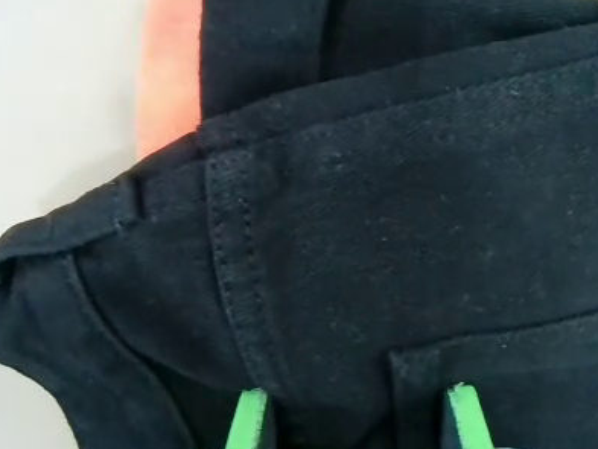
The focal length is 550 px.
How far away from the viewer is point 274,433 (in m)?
0.126

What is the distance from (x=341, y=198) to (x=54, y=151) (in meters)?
0.135

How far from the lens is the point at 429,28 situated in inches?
4.67

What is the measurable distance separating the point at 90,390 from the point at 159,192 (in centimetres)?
6.0

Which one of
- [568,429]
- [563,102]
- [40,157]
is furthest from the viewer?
[40,157]

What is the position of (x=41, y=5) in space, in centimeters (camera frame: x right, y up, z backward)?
(-10.1, 8.5, -18.7)

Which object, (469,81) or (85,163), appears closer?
(469,81)

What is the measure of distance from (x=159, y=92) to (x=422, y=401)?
10.9 cm

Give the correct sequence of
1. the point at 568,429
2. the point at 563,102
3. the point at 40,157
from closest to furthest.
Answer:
1. the point at 563,102
2. the point at 568,429
3. the point at 40,157

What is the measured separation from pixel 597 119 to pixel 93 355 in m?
0.133

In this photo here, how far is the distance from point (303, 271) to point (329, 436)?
1.71 inches

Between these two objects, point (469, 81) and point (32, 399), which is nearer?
point (469, 81)

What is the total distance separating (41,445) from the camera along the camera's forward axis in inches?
8.75

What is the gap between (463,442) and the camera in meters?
0.104

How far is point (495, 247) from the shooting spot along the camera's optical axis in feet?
0.383

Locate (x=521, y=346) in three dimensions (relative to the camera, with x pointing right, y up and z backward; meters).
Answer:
(0.053, -0.029, -0.123)

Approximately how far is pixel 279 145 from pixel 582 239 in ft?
0.236

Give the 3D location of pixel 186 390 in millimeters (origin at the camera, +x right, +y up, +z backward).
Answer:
(-29, -41, -133)

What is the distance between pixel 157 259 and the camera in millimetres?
122

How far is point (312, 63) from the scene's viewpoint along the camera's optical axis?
120mm

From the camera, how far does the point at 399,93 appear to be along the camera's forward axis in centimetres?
10.8

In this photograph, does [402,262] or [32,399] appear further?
[32,399]

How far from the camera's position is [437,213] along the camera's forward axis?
115 mm
